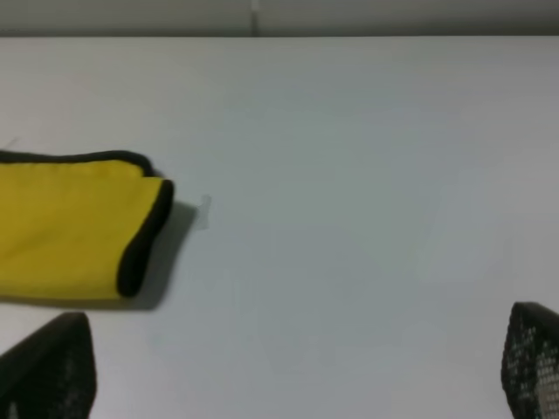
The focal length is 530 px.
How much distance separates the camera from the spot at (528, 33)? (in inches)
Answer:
27.6
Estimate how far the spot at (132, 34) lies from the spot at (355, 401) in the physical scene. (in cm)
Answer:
56.8
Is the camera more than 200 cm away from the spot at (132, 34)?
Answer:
nope
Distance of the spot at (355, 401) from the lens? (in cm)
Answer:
35.1
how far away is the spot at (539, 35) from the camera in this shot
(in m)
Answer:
0.702
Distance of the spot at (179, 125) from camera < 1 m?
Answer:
yep
